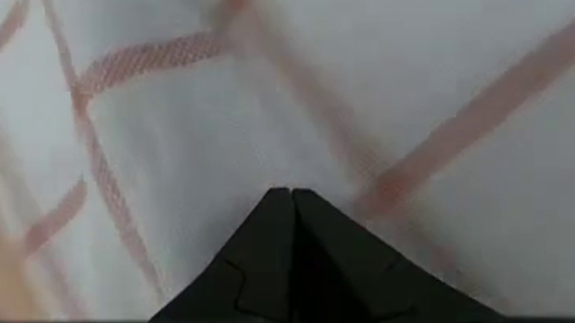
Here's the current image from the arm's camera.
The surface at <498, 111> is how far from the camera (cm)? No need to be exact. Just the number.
10
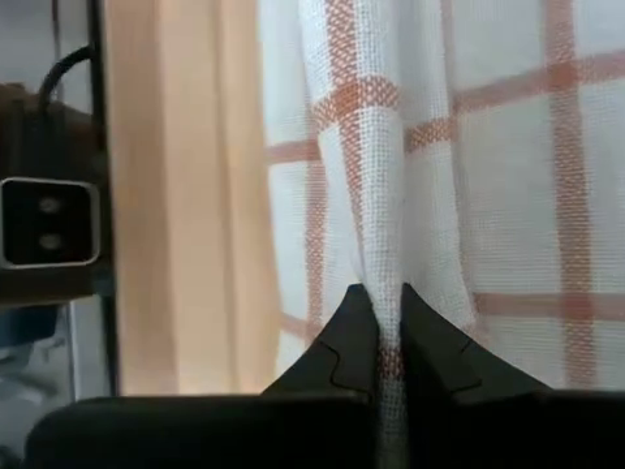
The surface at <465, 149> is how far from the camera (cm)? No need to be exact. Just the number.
13
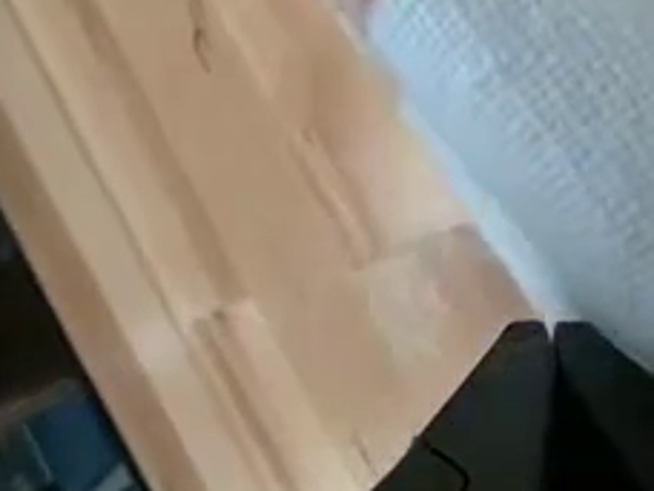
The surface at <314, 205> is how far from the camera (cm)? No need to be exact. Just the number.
18
